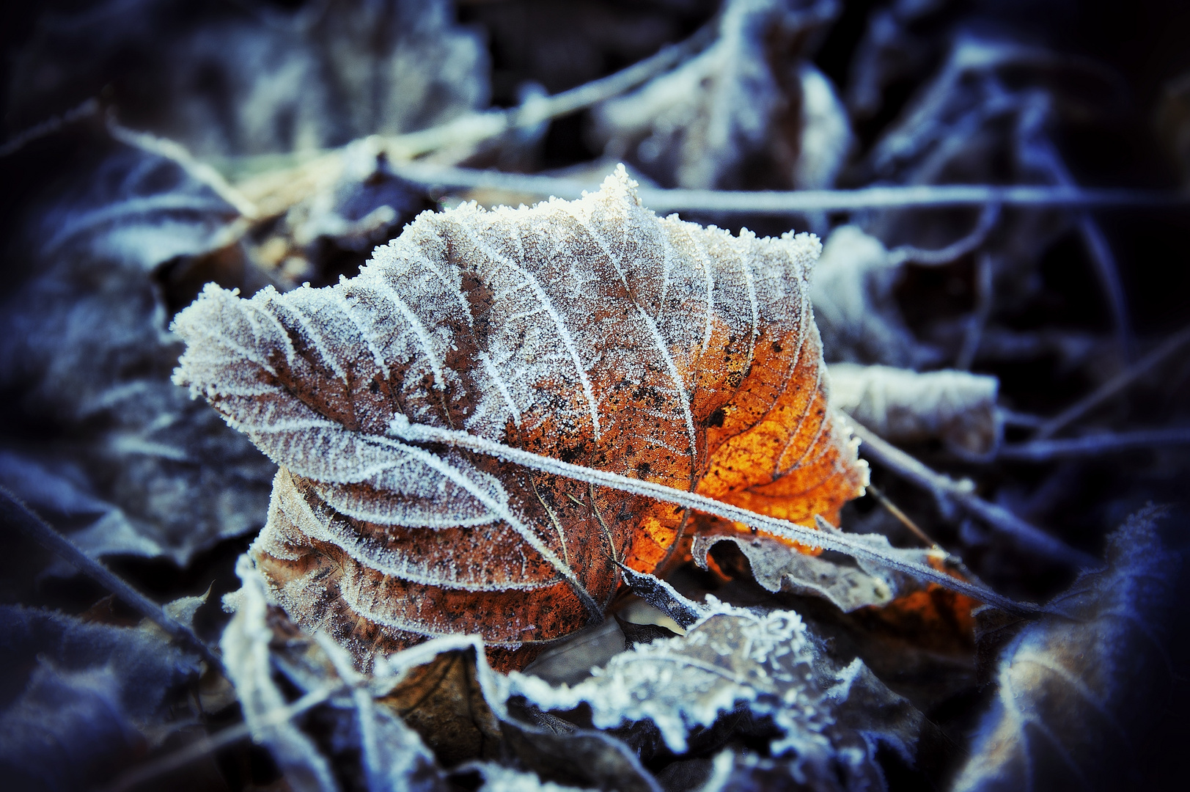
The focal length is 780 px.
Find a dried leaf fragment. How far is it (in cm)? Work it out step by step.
Position in the image: (536, 383)
Opposite edges: (269, 455), (817, 350)
Apparent size = sqrt((817 - 269)^2 + (455 - 350)^2) = 558 px
Physical size: about 6.1 cm
Depth = focal length * physical size / apparent size = 780 * 6.1 / 558 = 8.5 cm
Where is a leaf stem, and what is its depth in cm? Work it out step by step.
Position in the image: (704, 507)
Opposite edges: (394, 421), (1037, 606)
Apparent size = sqrt((1037 - 394)^2 + (606 - 421)^2) = 669 px
Physical size: about 7.3 cm
Depth = focal length * physical size / apparent size = 780 * 7.3 / 669 = 8.5 cm
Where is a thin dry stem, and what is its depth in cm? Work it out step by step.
Position in the image: (970, 500)
Opposite edges: (851, 422), (1094, 567)
Apparent size = sqrt((1094 - 851)^2 + (567 - 422)^2) = 283 px
Physical size: about 4.3 cm
Depth = focal length * physical size / apparent size = 780 * 4.3 / 283 = 11.9 cm
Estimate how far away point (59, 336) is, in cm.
13.0
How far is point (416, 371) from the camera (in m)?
0.083
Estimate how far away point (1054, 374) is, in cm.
16.4
